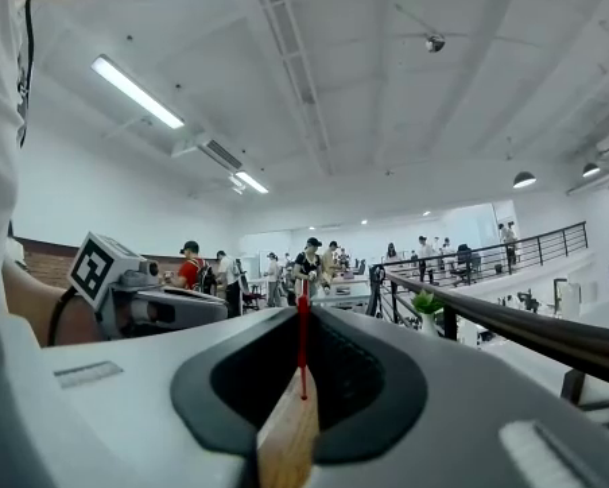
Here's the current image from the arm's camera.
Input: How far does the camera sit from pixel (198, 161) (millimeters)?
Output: ~2583 millimeters.
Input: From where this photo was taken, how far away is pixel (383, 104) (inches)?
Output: ~99.6 inches.
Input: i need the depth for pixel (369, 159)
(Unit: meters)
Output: ~4.294 meters.
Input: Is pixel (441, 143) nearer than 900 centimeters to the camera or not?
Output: Yep.
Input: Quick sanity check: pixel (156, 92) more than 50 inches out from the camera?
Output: Yep.
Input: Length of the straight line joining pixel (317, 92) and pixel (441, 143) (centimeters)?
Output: ~314.8 centimeters.
